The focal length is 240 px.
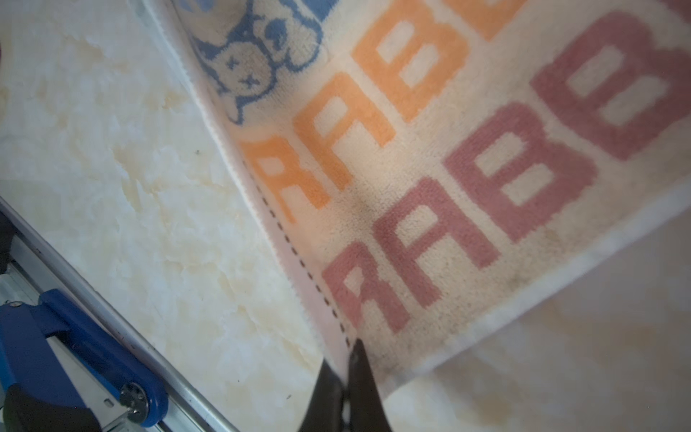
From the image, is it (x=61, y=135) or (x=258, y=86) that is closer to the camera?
(x=258, y=86)

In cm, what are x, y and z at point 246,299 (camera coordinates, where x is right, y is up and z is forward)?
(-6.0, -4.8, 14.9)

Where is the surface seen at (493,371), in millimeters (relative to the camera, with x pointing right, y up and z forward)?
(66, -64, 107)

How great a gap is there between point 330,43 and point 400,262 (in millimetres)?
102

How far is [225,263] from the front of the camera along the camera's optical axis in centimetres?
15.3

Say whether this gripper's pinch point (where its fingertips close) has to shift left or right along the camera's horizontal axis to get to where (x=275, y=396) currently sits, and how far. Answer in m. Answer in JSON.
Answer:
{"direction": "left", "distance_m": 0.041}

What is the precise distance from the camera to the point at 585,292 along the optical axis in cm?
9.5

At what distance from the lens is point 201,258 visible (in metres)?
0.16

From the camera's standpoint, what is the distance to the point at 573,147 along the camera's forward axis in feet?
0.29

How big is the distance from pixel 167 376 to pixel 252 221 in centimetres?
13.4

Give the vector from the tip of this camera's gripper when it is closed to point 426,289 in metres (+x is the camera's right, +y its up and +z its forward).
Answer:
(0.039, 0.019, 0.016)

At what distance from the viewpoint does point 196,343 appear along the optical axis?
166 millimetres

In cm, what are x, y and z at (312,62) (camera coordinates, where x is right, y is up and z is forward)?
(-1.5, 7.0, 11.7)

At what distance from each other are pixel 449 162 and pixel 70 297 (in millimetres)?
315

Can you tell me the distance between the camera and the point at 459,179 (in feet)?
0.34

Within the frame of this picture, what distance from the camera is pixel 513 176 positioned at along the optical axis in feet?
0.32

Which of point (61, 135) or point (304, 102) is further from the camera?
point (61, 135)

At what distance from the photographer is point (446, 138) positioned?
10.2 centimetres

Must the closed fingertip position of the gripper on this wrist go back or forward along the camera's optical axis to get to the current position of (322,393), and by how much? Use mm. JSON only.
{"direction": "back", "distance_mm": 27}

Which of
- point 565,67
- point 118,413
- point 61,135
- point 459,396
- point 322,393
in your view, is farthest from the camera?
point 61,135

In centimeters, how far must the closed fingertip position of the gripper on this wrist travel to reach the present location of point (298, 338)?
5.3

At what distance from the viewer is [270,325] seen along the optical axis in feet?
0.47

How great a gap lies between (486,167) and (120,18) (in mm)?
253

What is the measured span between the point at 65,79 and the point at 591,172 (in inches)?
13.55

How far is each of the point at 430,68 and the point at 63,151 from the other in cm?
28.9

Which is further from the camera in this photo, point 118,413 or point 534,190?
point 118,413

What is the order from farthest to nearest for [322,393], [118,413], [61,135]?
1. [61,135]
2. [118,413]
3. [322,393]
